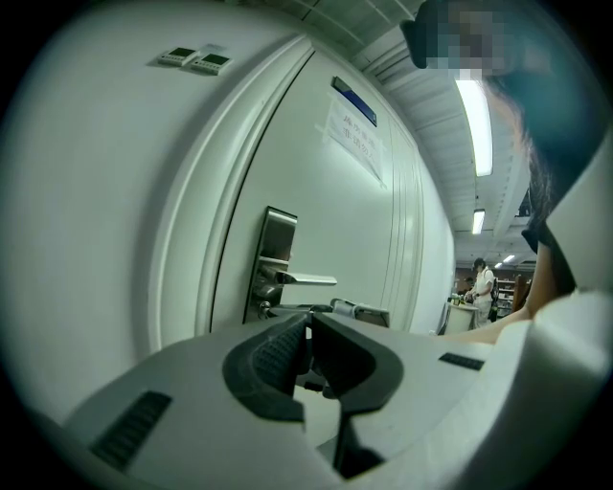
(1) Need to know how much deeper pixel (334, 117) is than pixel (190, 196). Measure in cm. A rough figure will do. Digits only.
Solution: 20
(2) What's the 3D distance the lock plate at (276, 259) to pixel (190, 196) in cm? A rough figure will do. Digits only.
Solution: 19
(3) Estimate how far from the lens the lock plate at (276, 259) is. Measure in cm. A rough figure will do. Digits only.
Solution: 28
